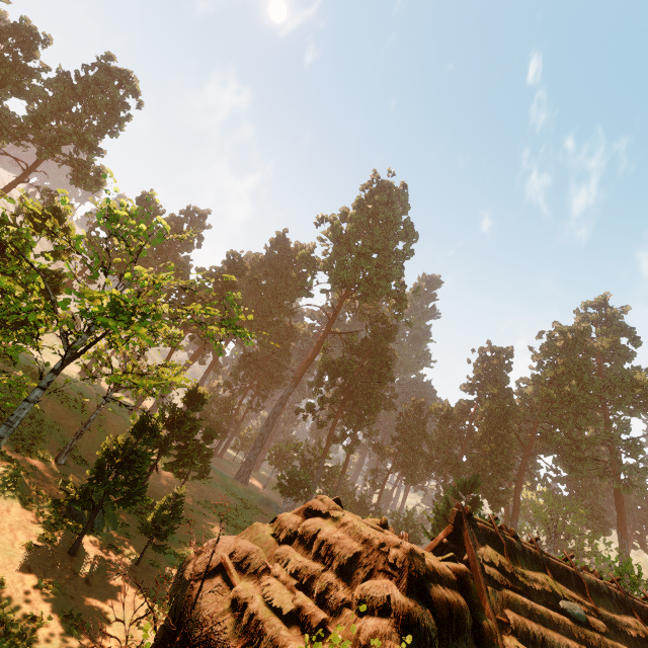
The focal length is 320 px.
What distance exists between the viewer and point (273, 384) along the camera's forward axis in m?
53.5

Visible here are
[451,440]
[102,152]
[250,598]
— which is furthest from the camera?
[451,440]

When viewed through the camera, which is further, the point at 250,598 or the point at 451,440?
the point at 451,440

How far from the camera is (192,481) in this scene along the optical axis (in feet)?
108

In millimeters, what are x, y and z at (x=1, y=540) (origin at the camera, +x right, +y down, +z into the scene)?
(-12224, 8194, 12281)

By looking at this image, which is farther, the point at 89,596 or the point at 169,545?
the point at 169,545

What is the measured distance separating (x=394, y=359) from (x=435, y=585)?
50.8 metres

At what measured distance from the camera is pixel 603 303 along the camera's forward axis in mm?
61281

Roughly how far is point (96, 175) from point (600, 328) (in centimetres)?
8513

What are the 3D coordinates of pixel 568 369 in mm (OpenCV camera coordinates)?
(37852, 6975, 50156)

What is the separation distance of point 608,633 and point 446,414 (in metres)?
40.9

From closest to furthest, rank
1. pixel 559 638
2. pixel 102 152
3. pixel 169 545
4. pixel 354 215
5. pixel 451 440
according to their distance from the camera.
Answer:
pixel 559 638 < pixel 169 545 < pixel 102 152 < pixel 354 215 < pixel 451 440

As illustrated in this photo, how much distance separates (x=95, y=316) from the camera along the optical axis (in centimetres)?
844

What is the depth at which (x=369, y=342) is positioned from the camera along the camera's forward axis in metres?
47.7

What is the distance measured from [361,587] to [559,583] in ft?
36.3

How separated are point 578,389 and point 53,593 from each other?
6166cm

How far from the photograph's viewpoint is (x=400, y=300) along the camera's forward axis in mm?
48281

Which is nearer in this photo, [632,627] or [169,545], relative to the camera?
[632,627]

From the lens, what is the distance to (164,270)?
45.4m

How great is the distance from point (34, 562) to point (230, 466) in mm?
40264

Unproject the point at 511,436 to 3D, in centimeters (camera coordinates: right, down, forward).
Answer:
(3022, 1816, 5212)

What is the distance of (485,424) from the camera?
4872cm

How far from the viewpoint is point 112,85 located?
115ft
